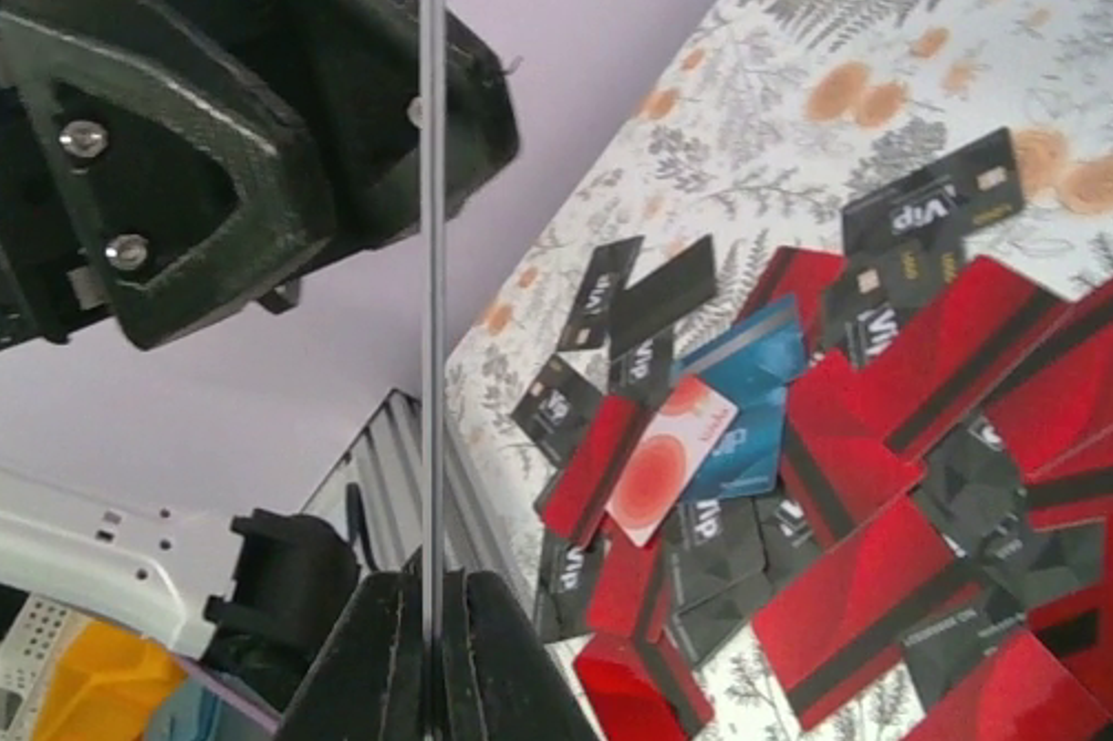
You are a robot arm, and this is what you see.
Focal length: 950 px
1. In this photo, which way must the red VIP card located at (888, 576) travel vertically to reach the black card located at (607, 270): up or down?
Up.
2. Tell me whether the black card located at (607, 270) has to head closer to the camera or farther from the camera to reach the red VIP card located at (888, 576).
Closer.
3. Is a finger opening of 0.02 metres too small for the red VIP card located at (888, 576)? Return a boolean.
True
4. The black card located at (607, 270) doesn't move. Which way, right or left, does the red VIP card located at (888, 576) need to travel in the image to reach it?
Left.
